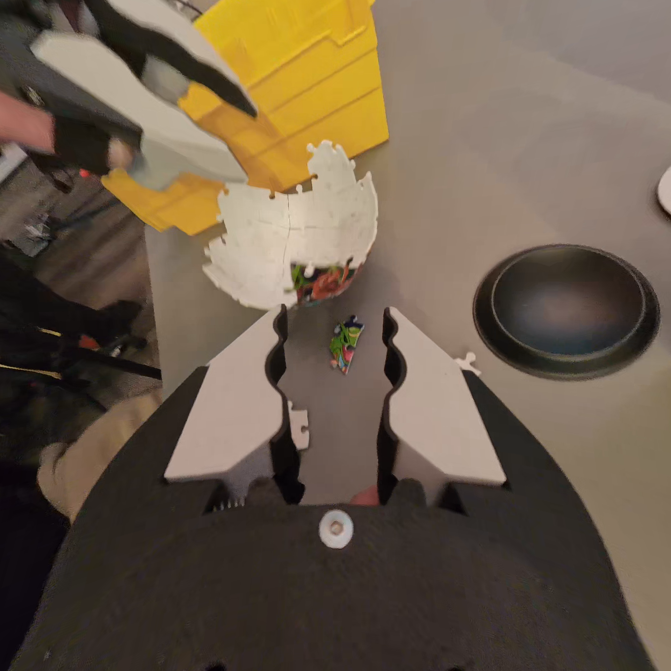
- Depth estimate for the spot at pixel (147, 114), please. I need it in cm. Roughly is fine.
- Roughly 14 cm from the viewpoint.
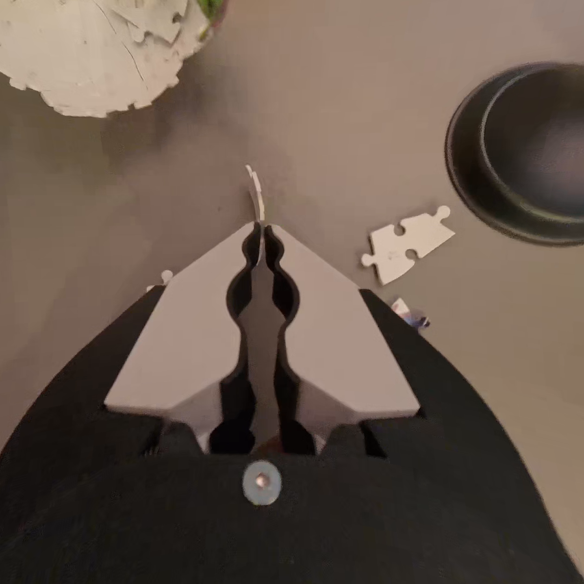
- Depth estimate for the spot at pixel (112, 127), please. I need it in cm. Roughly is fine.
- Roughly 17 cm from the viewpoint.
